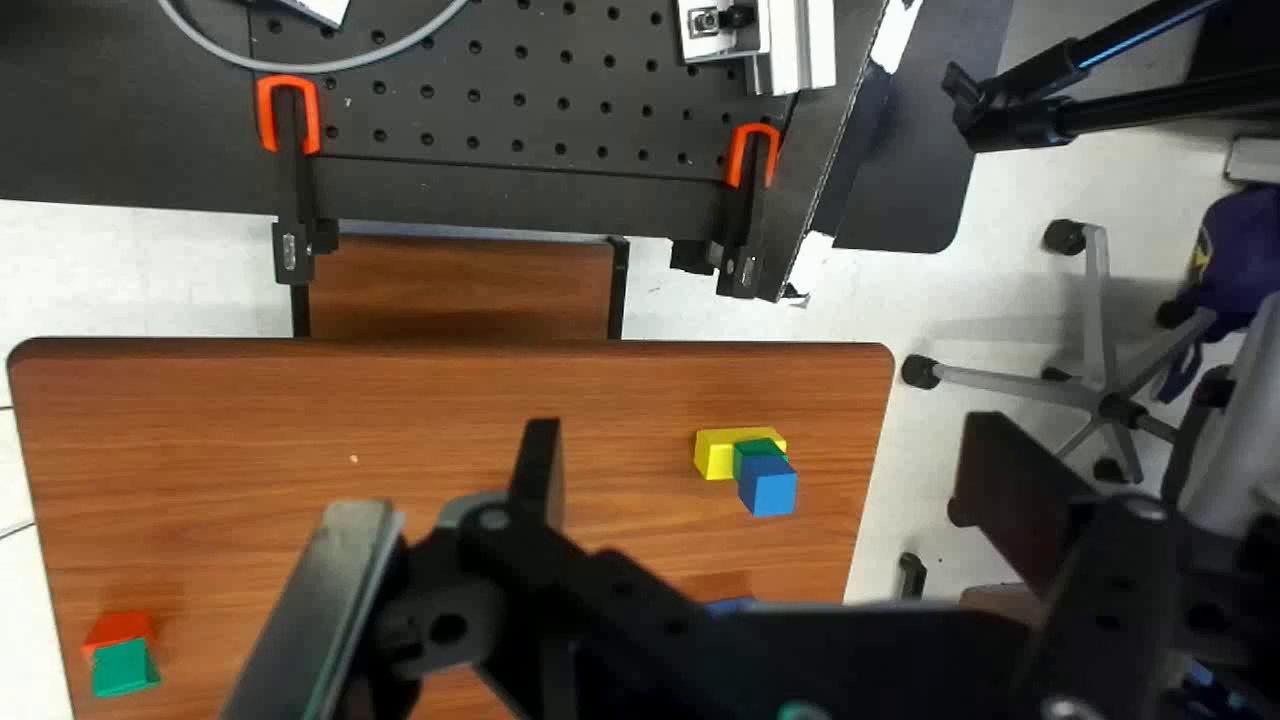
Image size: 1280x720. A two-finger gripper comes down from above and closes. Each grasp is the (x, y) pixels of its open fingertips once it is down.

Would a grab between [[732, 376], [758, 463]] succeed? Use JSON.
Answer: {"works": false, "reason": "finger_hits_object"}

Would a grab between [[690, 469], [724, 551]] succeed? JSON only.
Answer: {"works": false, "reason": "misses"}

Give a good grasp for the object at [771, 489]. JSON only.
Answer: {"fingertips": [[722, 513], [795, 431]]}

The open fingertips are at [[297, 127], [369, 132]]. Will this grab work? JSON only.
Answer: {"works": false, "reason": "finger_hits_object"}

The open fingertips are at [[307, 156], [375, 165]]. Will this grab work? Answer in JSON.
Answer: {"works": false, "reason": "finger_hits_object"}

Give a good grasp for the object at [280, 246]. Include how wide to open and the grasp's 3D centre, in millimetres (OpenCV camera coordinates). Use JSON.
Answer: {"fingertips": [[261, 184], [333, 189]], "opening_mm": 38, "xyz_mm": [-195, -99, 415]}

